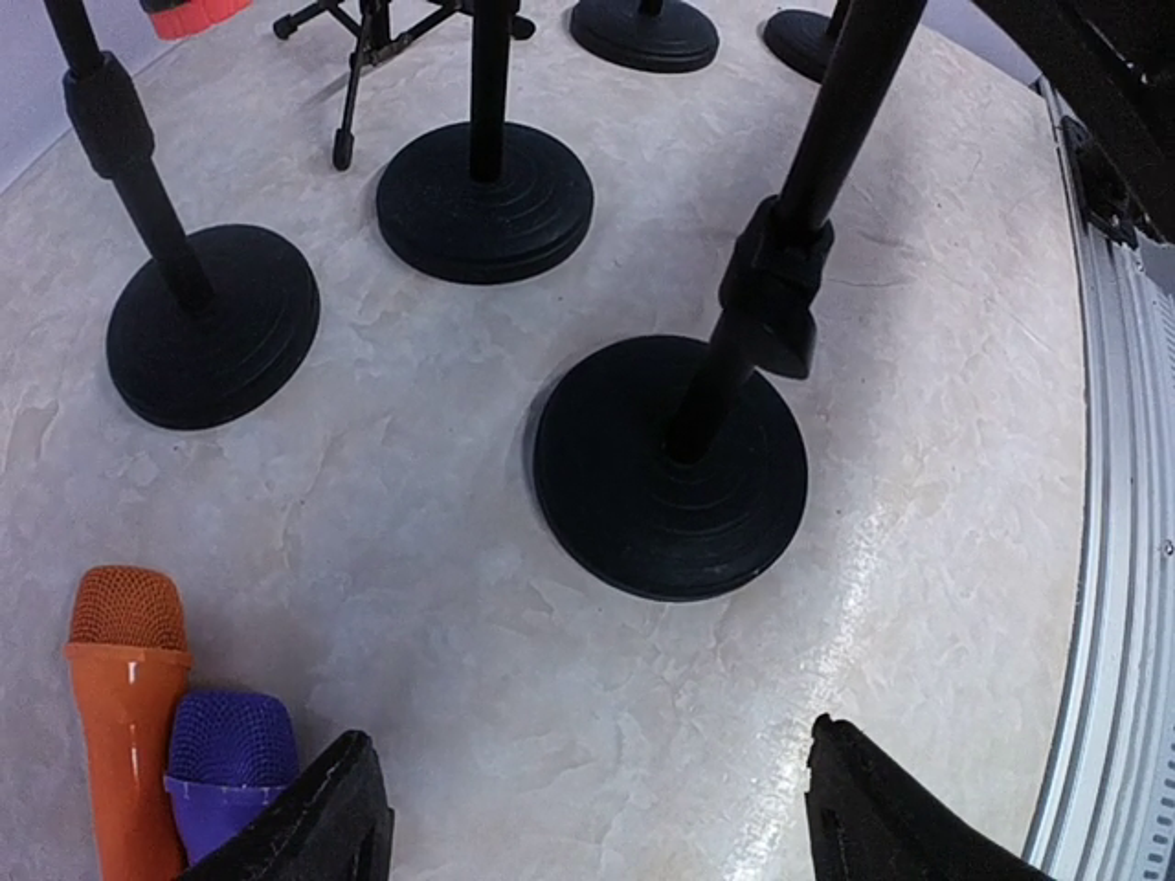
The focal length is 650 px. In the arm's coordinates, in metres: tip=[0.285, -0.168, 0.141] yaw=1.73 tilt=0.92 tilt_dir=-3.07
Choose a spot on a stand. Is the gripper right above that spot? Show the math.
Stand: pixel (671, 467)
Where the gripper would land: (551, 751)
Error right in the image ≈ 0.046 m
Error up in the image ≈ 0.109 m
Image right, in the arm's axes = (cos(yaw), sin(yaw)) = (cos(1.73), sin(1.73)) = (-0.159, 0.987)
Image up, in the arm's axes = (-sin(yaw), cos(yaw)) = (-0.987, -0.159)
Move = error right × image right + error up × image up = 0.046 × (-0.159, 0.987) + 0.109 × (-0.987, -0.159) = (-0.115, 0.028) m
Goal = tip + move = (0.285, -0.168) + (-0.115, 0.028) = (0.170, -0.140) m
Distance to move = √((-0.115)² + 0.028²) = 0.118 m
Lined up (within 0.02 m)? 0.118 ≥ 0.02, so no
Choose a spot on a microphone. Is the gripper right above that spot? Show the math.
Microphone: pixel (234, 747)
Where the gripper would land: (551, 751)
Error right in the image ≈ -0.100 m
Error up in the image ≈ -0.006 m
Image right, in the arm's axes = (cos(yaw), sin(yaw)) = (cos(1.73), sin(1.73)) = (-0.159, 0.987)
Image up, in the arm's axes = (-sin(yaw), cos(yaw)) = (-0.987, -0.159)
Move = error right × image right + error up × image up = -0.100 × (-0.159, 0.987) + (-0.006) × (-0.987, -0.159) = (0.022, -0.098) m
Goal = tip + move = (0.285, -0.168) + (0.022, -0.098) = (0.307, -0.266) m
Distance to move = √(0.022² + (-0.098)²) = 0.100 m
Lined up (within 0.02 m)? 0.100 ≥ 0.02, so no
